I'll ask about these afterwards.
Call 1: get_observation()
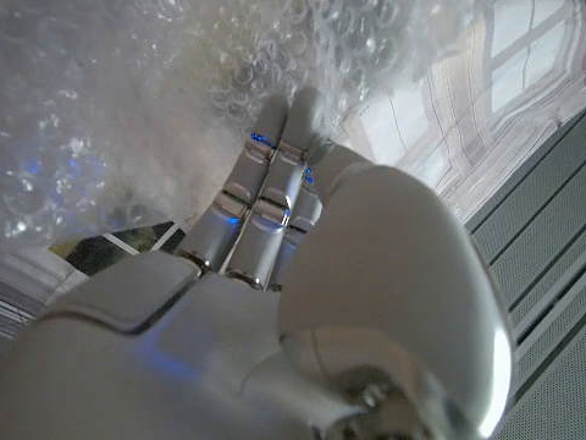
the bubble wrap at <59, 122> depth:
41.7 cm
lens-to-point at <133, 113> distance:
44.6 cm
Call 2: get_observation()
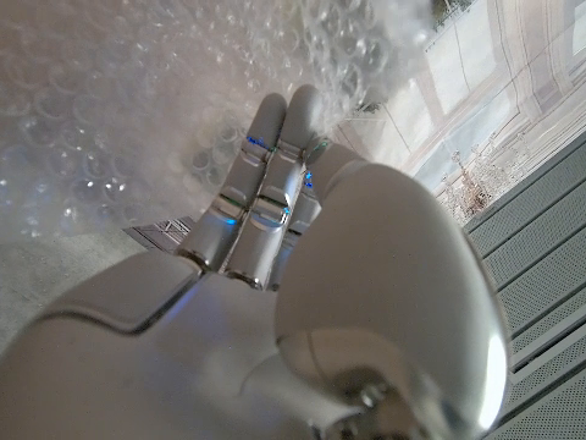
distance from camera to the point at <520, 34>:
61.9 cm
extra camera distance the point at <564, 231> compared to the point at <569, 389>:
36.9 cm
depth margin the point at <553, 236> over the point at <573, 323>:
27.4 cm
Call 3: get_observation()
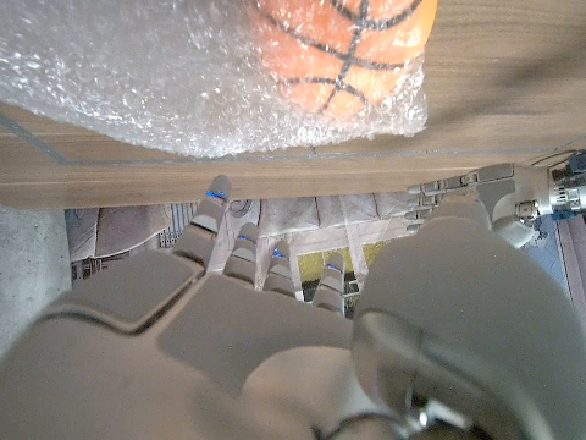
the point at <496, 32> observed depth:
29.3 cm
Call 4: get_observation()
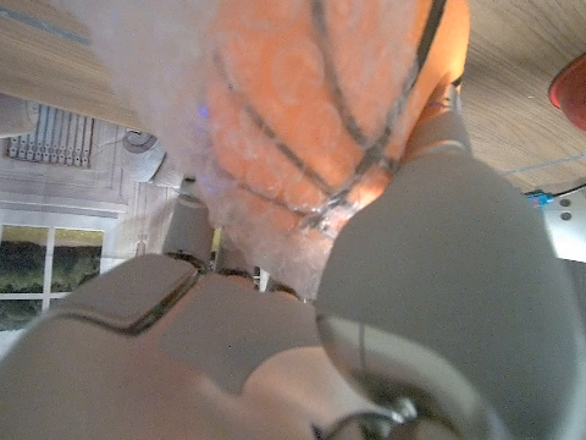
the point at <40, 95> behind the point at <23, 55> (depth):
10.6 cm
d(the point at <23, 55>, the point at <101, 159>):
21.6 cm
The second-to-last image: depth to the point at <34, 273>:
62.3 cm
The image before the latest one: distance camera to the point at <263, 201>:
78.7 cm
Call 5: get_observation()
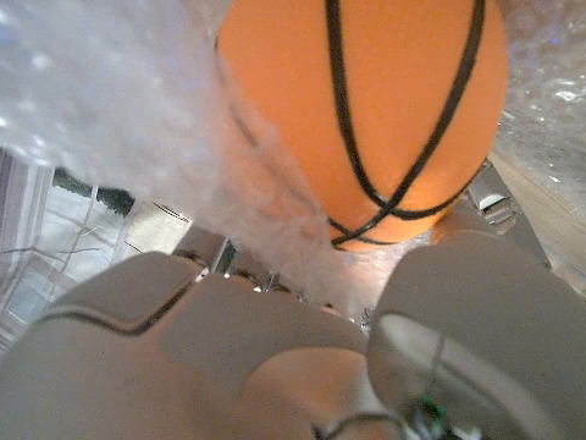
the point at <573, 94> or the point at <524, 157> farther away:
The point at <524, 157>
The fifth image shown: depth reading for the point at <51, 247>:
61.9 cm
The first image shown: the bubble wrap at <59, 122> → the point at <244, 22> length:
31.7 cm
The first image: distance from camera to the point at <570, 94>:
73.1 cm
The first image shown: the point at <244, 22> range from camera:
44.1 cm
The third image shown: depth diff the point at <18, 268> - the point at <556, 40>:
27.5 cm
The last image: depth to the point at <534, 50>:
10.8 cm
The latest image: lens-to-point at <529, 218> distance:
29.9 cm
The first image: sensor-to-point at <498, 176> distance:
74.3 cm
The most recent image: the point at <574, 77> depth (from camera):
10.8 cm
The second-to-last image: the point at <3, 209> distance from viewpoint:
52.1 cm
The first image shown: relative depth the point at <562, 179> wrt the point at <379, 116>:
86.2 cm
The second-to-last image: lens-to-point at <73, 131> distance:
57.4 cm
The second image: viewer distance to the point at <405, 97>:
59.2 cm
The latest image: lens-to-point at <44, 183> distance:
58.4 cm
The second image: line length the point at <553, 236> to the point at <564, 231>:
4.4 cm
